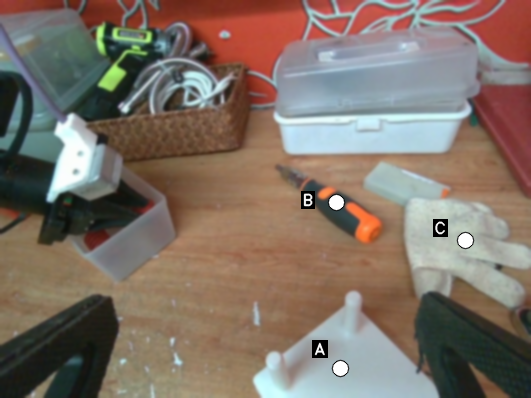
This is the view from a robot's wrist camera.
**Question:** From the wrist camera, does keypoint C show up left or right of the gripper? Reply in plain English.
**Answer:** Horizontally, keypoint C is offset from the gripper to the right.

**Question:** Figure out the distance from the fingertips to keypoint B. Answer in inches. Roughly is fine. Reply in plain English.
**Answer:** Measured at the fingertips, my distance to keypoint B is 12 inches.

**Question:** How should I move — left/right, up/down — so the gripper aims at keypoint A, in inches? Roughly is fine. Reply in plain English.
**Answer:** The alignment correction needed for keypoint A in the gripper's own frame is 3 inches right and 7 inches down.

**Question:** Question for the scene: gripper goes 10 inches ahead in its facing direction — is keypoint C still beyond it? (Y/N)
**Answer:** N

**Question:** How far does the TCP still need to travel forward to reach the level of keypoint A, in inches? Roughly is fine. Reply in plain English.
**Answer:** The gripper's remaining advance to be level with keypoint A is 4 inches.

